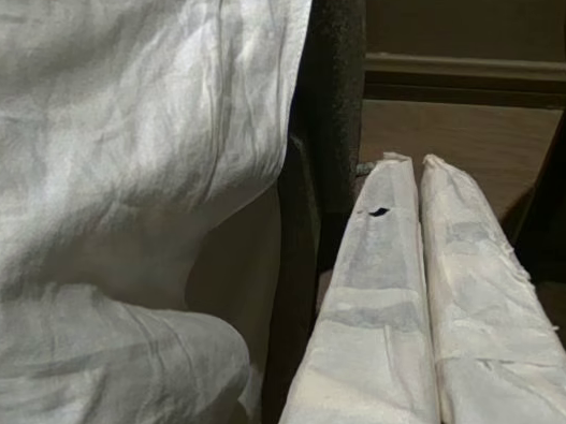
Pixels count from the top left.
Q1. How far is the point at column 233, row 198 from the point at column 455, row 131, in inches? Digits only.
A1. 28

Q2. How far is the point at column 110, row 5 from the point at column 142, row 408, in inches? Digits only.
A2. 5

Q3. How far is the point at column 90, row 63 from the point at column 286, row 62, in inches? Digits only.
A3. 3

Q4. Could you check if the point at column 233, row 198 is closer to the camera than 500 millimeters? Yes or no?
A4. yes

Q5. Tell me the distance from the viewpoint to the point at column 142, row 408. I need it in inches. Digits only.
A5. 8

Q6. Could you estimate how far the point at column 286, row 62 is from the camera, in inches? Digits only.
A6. 11

